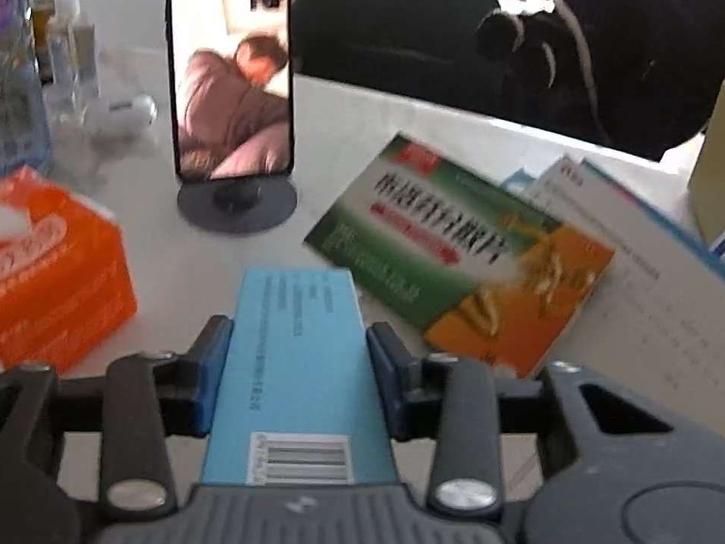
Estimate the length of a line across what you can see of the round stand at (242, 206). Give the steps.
Real span: about 8.1 cm
Edges: (181, 212), (297, 202)
Span in the image = sqrt((297 - 181)^2 + (212 - 202)^2) = 116 px
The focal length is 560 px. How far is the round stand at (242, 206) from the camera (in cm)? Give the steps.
Distance from the camera = focal length * real span / span in the image = 560 * 8.1 / 116 = 39.1 cm
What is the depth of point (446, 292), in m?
0.25
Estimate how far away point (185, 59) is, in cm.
30.9
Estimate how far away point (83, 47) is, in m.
0.44
